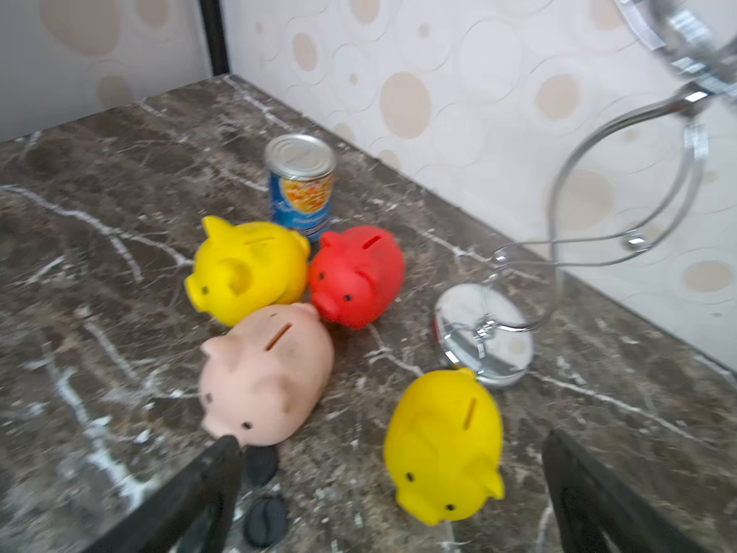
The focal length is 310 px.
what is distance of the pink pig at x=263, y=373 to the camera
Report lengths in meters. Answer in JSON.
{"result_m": 0.246}
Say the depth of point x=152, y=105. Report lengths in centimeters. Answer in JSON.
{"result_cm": 57.7}
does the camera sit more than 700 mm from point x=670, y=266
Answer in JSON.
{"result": false}
